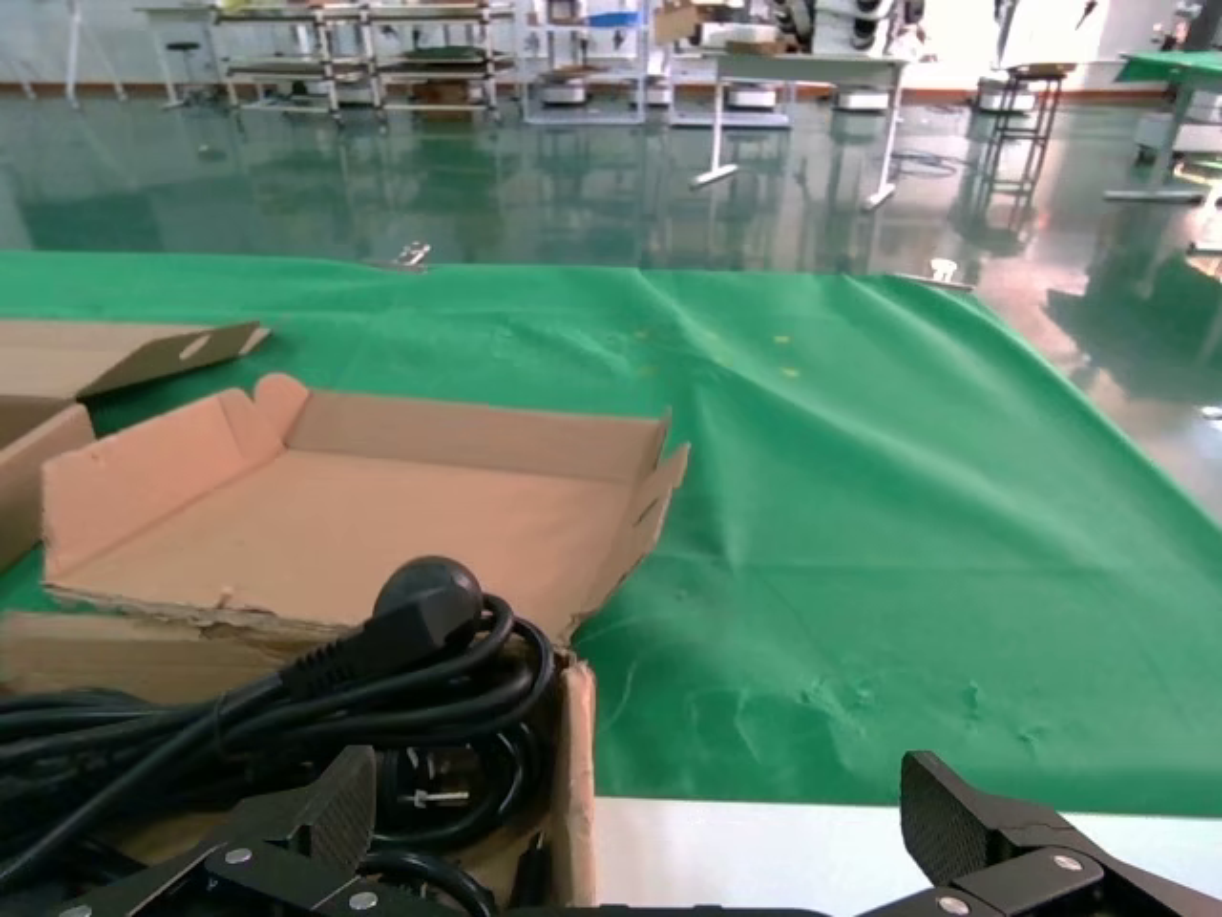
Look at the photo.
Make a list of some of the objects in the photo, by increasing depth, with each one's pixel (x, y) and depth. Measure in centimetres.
1. black power cable: [394, 866], 21.0 cm
2. black power cable: [440, 661], 24.2 cm
3. open cardboard box: [233, 532], 35.7 cm
4. green tablecloth: [894, 526], 38.9 cm
5. open cardboard box: [44, 365], 51.9 cm
6. white workbench: [886, 73], 247.0 cm

